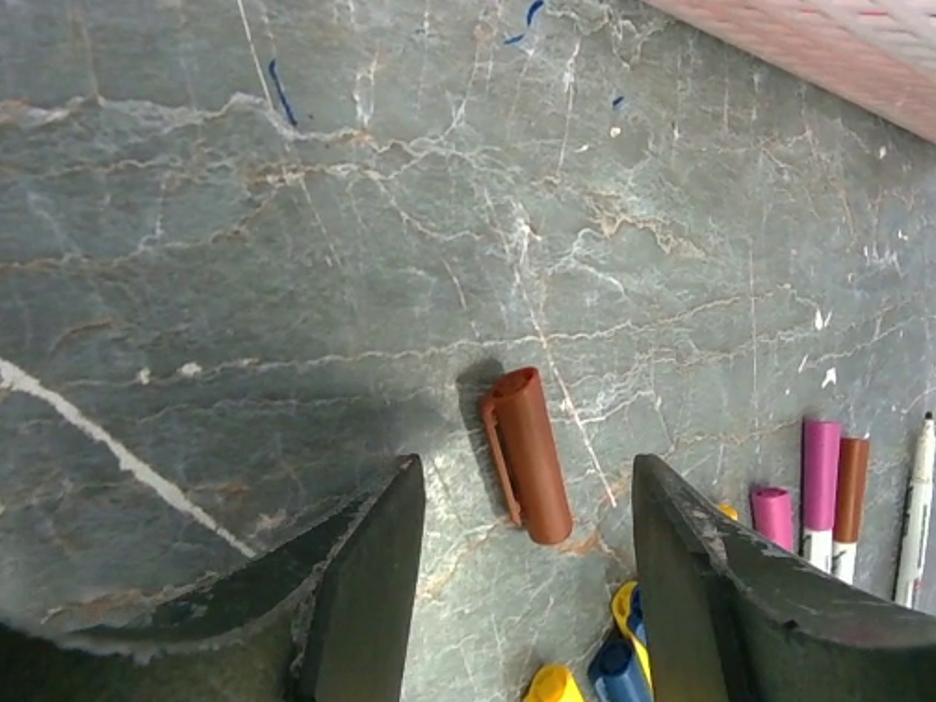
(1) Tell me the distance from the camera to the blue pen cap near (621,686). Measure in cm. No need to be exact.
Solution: It's 19 centimeters away.
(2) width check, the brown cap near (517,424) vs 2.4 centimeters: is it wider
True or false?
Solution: false
